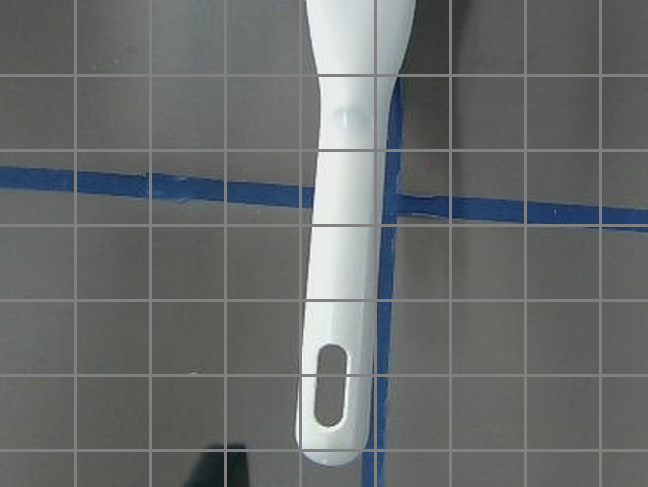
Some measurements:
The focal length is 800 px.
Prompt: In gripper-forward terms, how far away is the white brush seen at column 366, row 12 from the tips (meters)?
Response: Roughly 0.112 m

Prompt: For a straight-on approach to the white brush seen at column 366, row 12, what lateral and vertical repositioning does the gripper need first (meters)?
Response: 0.033 m left, 0.100 m up

